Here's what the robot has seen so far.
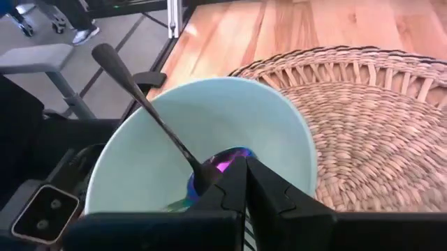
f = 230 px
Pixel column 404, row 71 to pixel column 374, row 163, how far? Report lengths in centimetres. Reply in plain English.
Best guess: 11.5 centimetres.
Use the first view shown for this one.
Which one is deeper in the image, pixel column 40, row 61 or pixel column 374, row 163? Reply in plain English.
Farther: pixel column 40, row 61
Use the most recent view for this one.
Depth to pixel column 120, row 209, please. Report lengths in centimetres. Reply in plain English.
The depth is 16.4 centimetres.
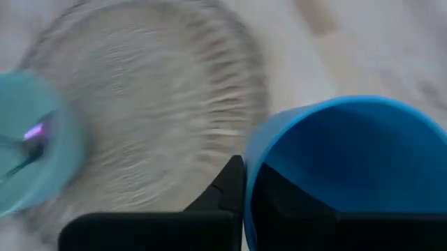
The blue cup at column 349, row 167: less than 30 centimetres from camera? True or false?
True
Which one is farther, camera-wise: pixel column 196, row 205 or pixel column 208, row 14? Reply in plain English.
Farther: pixel column 208, row 14
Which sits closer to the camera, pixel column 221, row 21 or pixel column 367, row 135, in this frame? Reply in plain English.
Pixel column 367, row 135 is in front.
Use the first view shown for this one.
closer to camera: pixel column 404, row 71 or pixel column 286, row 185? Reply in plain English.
The closer one is pixel column 286, row 185.
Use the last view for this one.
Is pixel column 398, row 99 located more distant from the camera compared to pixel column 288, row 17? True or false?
False
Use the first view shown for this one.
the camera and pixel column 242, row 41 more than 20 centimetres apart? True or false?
True
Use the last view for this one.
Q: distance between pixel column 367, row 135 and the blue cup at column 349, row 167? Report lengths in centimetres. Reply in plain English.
They're about 2.3 centimetres apart.
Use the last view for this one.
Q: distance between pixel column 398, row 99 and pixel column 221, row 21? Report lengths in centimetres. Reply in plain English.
It comes to 21.6 centimetres.
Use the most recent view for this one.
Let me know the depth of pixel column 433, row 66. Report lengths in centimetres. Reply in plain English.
Somewhere near 22.5 centimetres.
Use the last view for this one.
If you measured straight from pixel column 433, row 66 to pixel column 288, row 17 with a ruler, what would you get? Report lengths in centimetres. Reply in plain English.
I'd say 15.6 centimetres.
